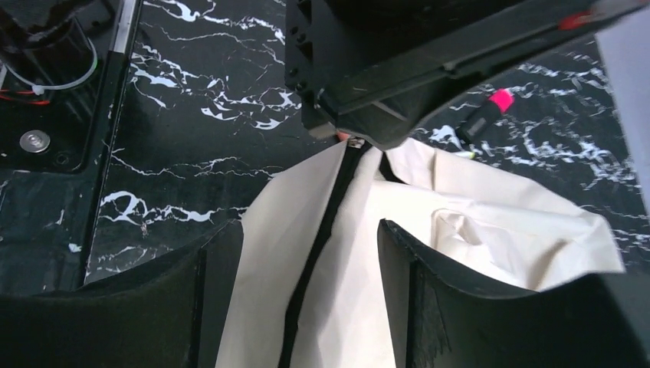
A point one quarter of the way from the pink-and-black marker seen at <490, 111> toward the black zipper seen at <350, 156> lies on which side of the pink-and-black marker seen at <490, 111>, left or right?
left
To increase the gap between the pink-and-black marker seen at <490, 111> and the black zipper seen at <350, 156> by moving only the pink-and-black marker seen at <490, 111>, do I sweep it right or left in the image?
right
Moving at the same steady speed straight from the camera, which could the gripper reach last, the pink-and-black marker seen at <490, 111> or the black zipper seen at <350, 156>?
the pink-and-black marker
If the camera were focused on the pink-and-black marker seen at <490, 111>, would switching to the black zipper seen at <350, 156> mean focusing farther away?
no
